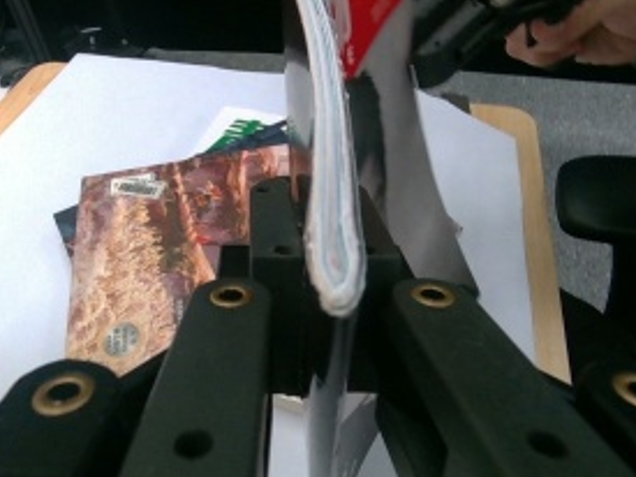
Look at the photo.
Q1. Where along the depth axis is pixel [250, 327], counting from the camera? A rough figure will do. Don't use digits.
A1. Seven centimetres.

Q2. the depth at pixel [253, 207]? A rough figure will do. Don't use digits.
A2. Ten centimetres.

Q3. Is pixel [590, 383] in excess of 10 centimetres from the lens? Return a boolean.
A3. False

